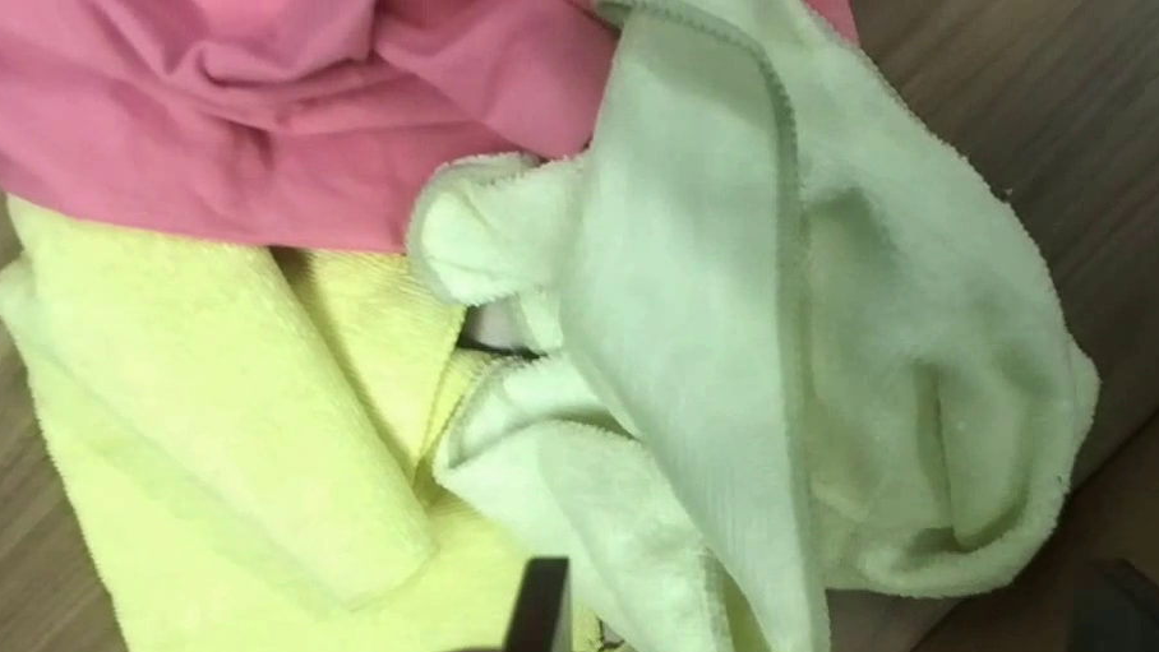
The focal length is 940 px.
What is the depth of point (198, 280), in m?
0.257
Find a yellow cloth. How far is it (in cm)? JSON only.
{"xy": [250, 375], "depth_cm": 26.2}
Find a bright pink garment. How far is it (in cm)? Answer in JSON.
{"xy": [250, 120], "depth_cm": 25.1}
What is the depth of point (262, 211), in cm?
26.3
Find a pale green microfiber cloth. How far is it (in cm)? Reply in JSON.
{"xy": [794, 422], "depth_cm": 23.7}
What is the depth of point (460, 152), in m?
0.273
